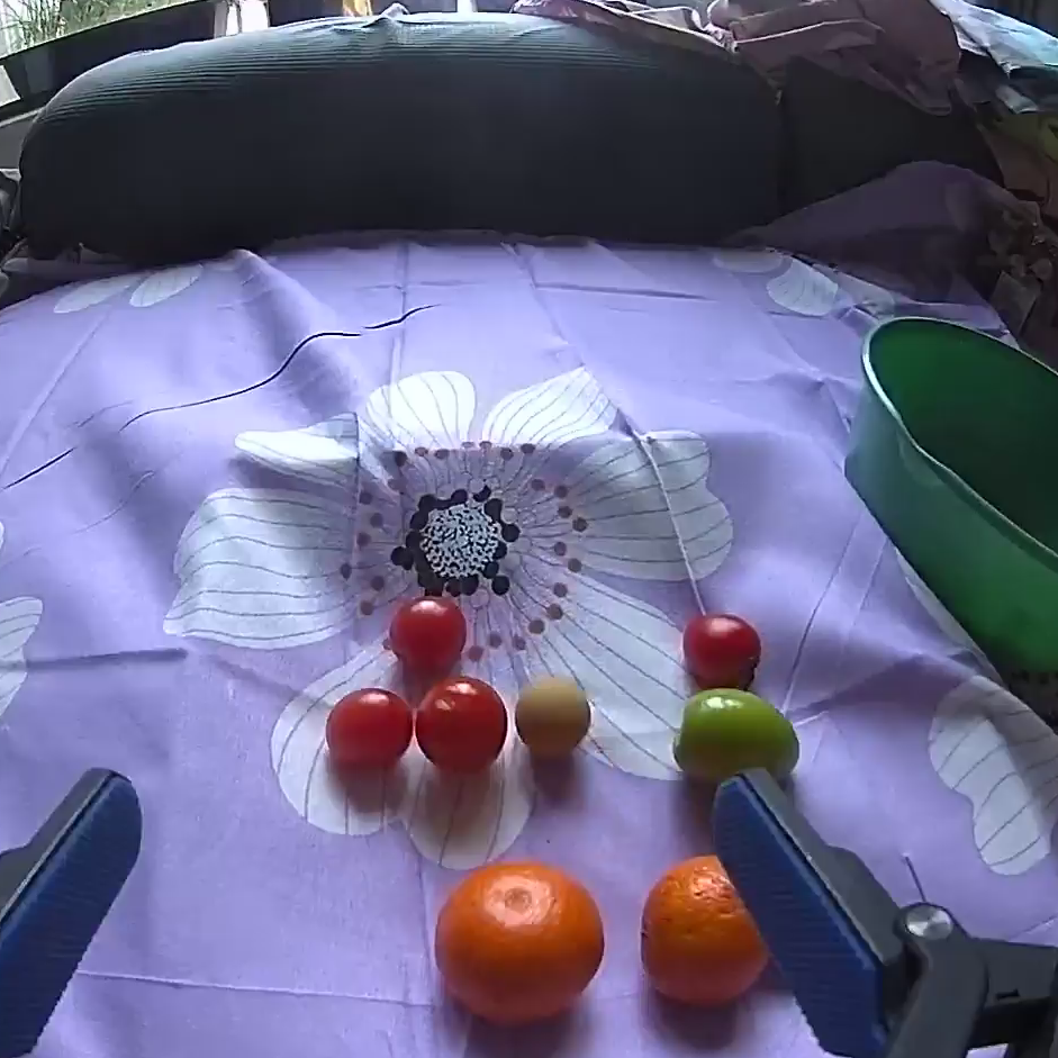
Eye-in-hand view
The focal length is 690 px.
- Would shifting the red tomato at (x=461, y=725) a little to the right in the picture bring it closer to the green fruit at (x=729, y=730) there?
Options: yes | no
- yes
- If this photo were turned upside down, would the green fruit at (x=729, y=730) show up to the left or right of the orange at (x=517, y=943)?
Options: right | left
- left
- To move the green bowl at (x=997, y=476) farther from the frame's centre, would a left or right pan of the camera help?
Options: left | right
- left
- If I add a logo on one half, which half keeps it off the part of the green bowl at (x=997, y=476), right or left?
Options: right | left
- left
